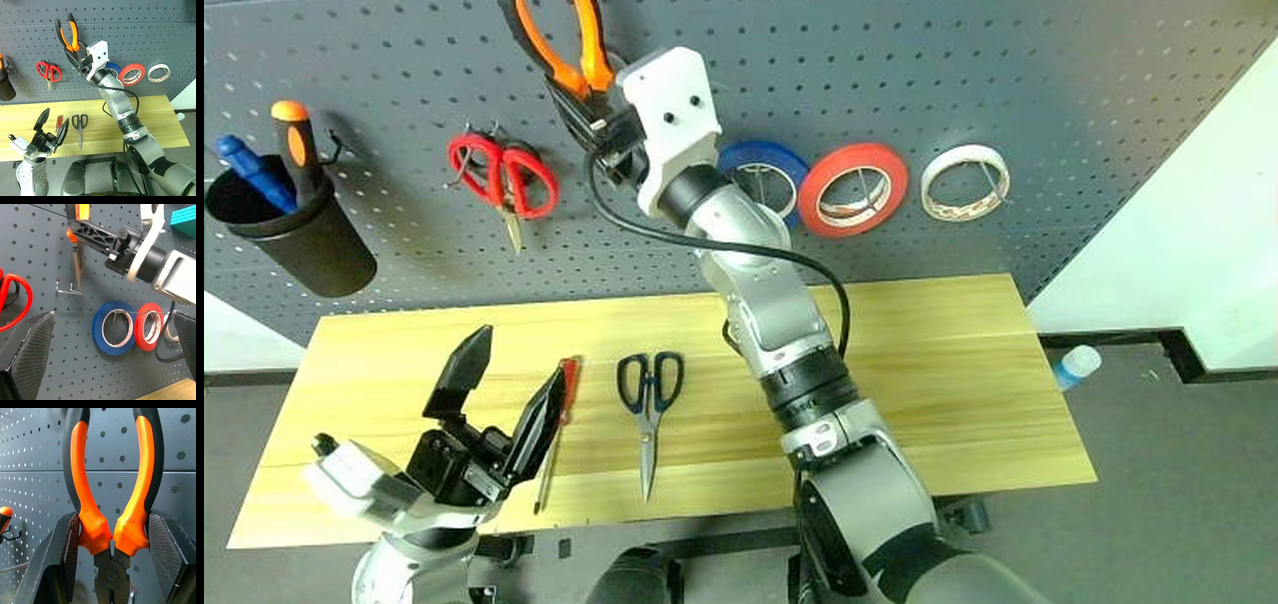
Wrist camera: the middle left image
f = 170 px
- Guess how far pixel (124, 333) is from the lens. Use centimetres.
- 40.4 cm
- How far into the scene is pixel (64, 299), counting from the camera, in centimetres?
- 31.1 cm
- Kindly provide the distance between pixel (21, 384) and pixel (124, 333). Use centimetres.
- 35.4 cm
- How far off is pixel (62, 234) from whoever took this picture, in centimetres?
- 29.7 cm
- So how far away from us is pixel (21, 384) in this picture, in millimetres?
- 64 mm
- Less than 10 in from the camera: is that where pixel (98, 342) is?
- no
